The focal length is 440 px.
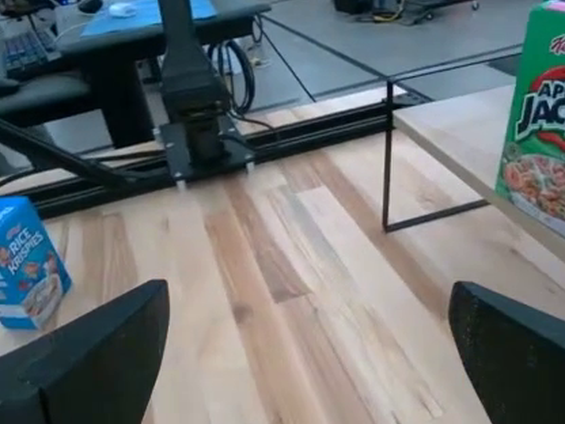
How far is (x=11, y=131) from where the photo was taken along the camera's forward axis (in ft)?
1.832

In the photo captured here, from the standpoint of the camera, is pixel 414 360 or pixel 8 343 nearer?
pixel 414 360

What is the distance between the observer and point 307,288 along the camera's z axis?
0.465 m

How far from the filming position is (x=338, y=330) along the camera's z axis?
1.362ft

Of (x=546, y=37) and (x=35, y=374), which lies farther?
(x=546, y=37)

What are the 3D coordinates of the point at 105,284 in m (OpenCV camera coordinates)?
(-0.206, 0.085, 0.502)

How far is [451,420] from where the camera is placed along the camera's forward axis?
332 millimetres

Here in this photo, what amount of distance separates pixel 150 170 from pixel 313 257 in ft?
1.093

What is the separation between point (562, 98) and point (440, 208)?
321 millimetres

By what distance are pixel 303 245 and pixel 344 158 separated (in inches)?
8.41

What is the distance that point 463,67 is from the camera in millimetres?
3308

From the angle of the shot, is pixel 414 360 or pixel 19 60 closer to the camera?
pixel 414 360

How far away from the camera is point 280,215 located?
0.577 m

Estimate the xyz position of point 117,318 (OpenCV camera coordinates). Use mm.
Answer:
(-30, 20, 79)

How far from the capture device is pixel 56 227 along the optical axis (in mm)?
611

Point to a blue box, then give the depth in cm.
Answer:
(8, 261), 40.9 cm

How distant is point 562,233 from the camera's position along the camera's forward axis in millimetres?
267

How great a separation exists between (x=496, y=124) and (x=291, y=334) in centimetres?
26.8
